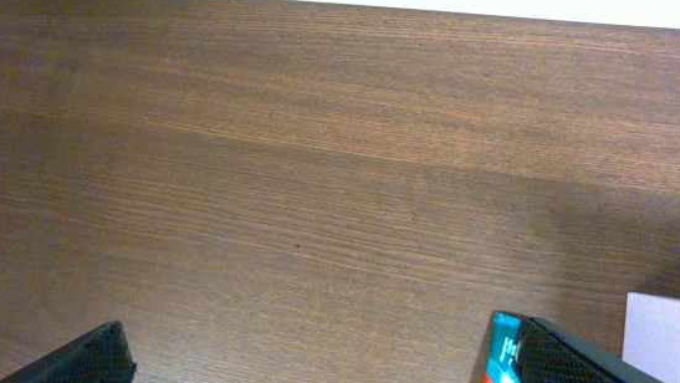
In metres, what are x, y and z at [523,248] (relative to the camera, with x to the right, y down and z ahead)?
(0.159, 0.049, 0.351)

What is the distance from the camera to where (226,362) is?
360 mm

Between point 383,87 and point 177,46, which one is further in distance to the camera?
point 177,46

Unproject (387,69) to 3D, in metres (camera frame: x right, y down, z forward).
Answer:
(0.044, -0.116, 0.386)

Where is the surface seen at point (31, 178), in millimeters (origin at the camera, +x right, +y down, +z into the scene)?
(-318, -14, 404)

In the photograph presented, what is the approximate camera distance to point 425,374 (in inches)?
13.54

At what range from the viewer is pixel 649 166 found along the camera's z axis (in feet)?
1.15

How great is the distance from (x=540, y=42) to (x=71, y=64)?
0.47 metres

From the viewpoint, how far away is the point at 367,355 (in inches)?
13.80

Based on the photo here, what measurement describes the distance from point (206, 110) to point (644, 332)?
0.42m

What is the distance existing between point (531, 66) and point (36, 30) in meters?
0.51

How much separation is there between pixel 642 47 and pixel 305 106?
0.31 meters

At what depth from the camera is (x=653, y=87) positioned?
1.182ft

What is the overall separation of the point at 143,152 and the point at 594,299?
433 millimetres

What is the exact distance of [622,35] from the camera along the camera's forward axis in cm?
36.9

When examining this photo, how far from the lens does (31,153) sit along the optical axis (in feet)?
1.34

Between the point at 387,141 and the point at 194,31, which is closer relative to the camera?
the point at 387,141

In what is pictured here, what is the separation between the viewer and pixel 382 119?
38.0 centimetres

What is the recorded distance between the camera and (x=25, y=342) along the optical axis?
0.38 metres

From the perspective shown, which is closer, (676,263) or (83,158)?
(676,263)

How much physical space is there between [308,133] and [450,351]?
232 mm
